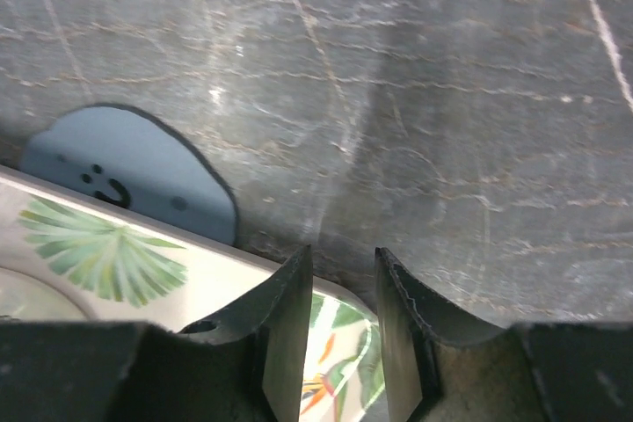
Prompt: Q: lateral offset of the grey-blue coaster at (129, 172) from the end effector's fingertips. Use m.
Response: left 0.085

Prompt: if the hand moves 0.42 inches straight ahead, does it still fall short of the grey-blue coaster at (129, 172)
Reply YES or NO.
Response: YES

